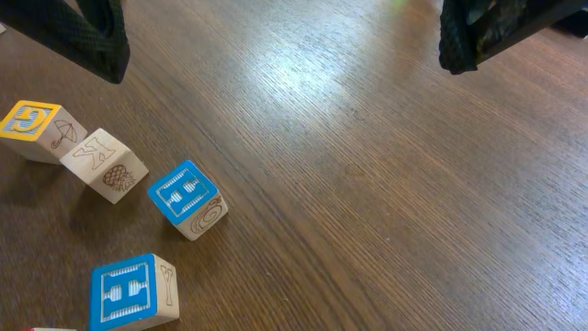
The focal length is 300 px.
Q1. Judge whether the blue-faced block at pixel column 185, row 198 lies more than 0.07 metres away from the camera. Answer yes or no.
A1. Yes

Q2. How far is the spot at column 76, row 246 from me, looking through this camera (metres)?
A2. 0.181 metres

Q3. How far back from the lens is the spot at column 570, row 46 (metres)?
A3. 0.275 metres

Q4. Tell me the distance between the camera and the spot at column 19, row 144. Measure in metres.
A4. 0.188 metres

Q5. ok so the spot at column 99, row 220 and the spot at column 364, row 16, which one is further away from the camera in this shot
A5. The spot at column 364, row 16

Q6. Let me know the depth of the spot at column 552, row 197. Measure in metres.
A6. 0.198 metres

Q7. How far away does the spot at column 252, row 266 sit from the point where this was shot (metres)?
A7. 0.175 metres

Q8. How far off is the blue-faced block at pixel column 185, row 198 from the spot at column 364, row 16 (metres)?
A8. 0.251 metres

